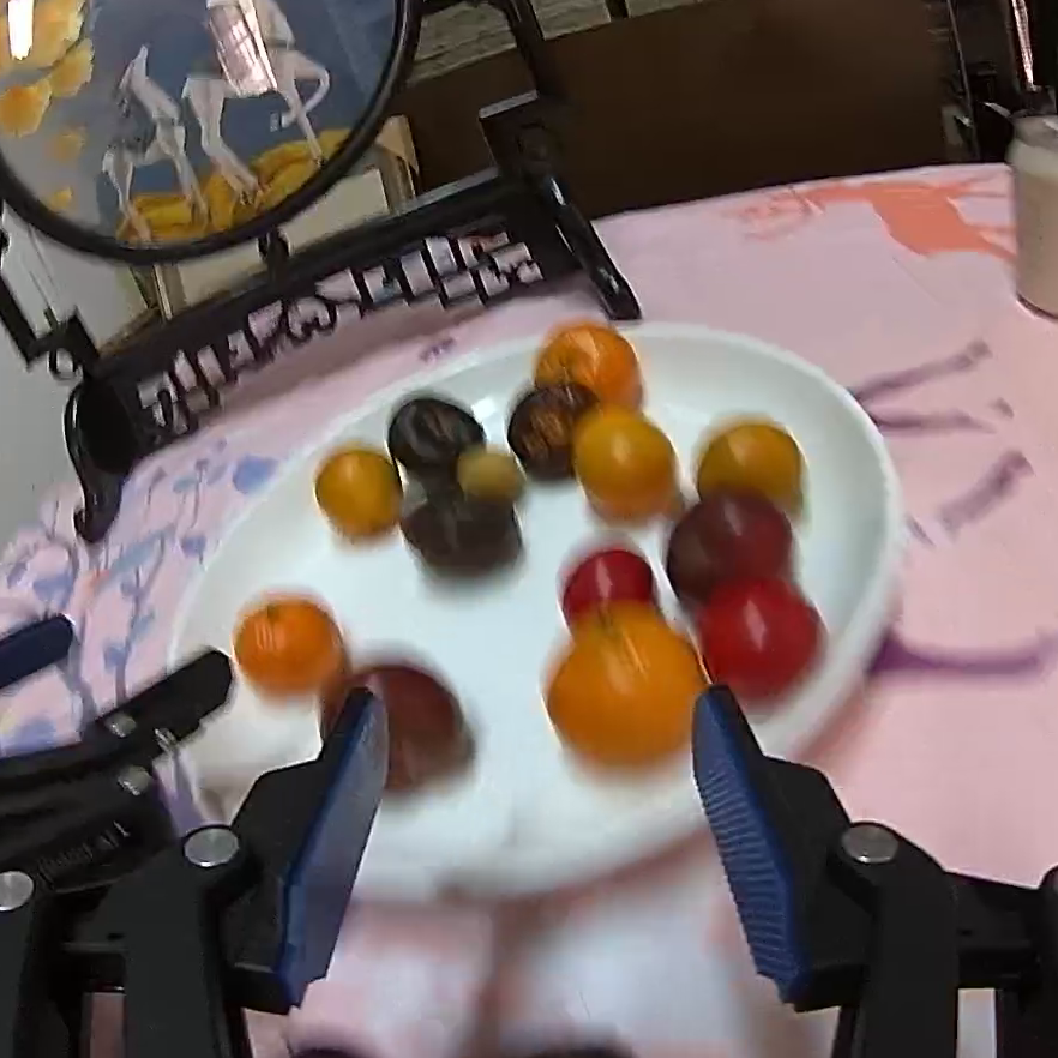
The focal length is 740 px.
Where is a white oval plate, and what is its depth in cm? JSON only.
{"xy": [526, 824], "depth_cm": 18.3}
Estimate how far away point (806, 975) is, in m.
0.062
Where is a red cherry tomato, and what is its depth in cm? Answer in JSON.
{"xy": [758, 630], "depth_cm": 17.2}
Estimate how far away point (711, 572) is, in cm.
19.5
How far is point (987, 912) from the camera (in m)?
0.067
